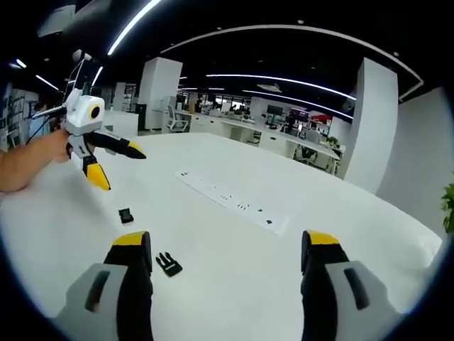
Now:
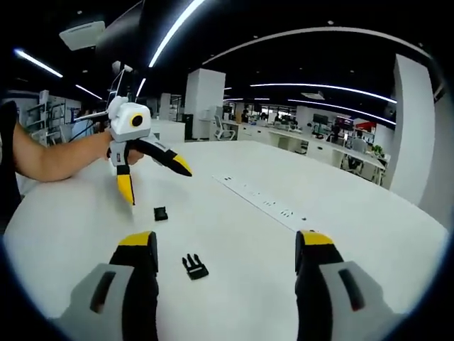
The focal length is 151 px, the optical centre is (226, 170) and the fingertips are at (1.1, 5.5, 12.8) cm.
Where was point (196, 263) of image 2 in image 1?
[169, 261]
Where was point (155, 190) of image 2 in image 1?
[117, 191]
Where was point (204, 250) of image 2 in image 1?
[176, 247]
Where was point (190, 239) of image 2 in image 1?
[160, 238]
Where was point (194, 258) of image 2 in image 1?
[166, 257]
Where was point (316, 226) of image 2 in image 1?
[274, 217]
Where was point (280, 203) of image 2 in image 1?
[236, 196]
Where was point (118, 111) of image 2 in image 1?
[77, 104]
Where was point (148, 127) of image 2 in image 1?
[102, 119]
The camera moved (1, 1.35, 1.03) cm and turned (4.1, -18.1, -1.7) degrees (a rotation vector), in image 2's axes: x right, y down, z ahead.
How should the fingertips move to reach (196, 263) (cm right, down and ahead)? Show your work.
Same point in image 1: (169, 261)
Lens distortion: too large to triangulate
Depth ≈ 13.9 cm
Right of the camera ≈ -3.3 cm
Down from the camera ≈ 10.1 cm
From the fingertips = (right, down, depth) - fingertips = (-3.3, 10.1, 13.9) - (1.1, 5.5, 12.8) = (-4.4, 4.6, 1.1) cm
Between the fingers? no
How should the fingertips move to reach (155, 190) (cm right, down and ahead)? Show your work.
Same point in image 1: (117, 191)
Lens distortion: too large to triangulate
Depth ≈ 27.7 cm
Right of the camera ≈ -14.1 cm
Down from the camera ≈ 4.0 cm
From the fingertips = (right, down, depth) - fingertips = (-14.1, 4.0, 27.7) - (1.1, 5.5, 12.8) = (-15.2, -1.5, 14.9) cm
Between the fingers? no
